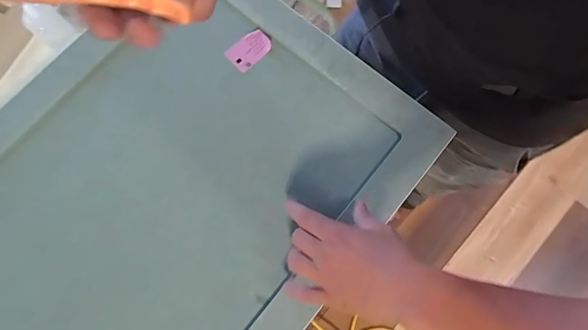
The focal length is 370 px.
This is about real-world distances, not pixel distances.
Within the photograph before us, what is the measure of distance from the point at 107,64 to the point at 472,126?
1.616 ft

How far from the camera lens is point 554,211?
1325 mm

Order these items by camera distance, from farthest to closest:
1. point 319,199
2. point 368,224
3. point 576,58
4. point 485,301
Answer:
1. point 319,199
2. point 368,224
3. point 576,58
4. point 485,301

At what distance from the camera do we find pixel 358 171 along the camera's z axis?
471 millimetres

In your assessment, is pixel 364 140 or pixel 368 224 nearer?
pixel 368 224

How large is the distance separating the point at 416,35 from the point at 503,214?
45.21 inches

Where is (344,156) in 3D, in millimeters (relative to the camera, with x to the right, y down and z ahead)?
(66, -11, 477)

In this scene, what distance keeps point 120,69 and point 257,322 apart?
370 mm

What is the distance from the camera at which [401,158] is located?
0.471 metres

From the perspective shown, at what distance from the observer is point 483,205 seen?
4.378ft

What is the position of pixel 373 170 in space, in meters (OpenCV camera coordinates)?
(0.101, 0.007, 0.470)

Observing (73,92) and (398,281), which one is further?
(73,92)

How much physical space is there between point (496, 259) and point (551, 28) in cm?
120.7

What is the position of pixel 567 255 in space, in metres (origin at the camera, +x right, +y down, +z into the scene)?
(0.954, 0.316, 1.284)

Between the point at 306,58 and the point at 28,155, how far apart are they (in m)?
0.378

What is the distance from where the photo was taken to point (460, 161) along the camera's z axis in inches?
24.23

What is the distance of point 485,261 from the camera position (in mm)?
1285

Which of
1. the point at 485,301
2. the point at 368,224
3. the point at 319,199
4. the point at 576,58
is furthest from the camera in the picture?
the point at 319,199

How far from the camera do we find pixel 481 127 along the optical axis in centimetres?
48.2

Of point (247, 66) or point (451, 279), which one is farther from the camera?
point (247, 66)

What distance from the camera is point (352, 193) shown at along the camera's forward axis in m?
0.463

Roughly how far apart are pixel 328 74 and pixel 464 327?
1.097 ft

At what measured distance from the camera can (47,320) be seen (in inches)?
18.42
